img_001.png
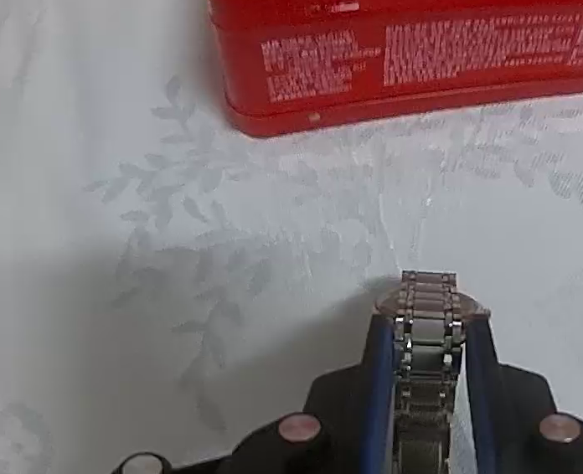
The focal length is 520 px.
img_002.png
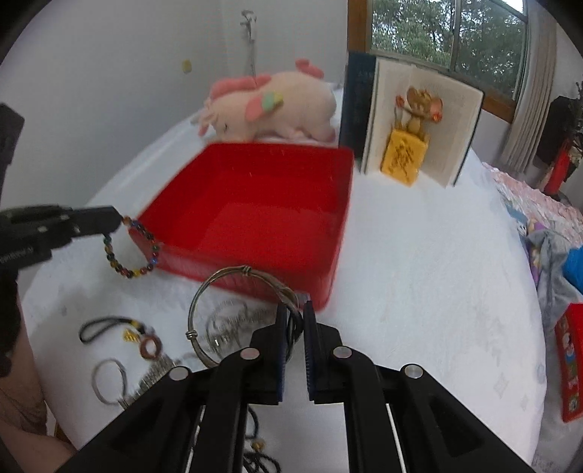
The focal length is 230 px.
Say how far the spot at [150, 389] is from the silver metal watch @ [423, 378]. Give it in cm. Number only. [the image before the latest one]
9.4
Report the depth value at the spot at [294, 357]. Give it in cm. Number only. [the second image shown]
19.9
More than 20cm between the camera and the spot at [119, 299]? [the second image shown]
yes
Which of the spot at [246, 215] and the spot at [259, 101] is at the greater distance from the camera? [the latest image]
spot at [259, 101]
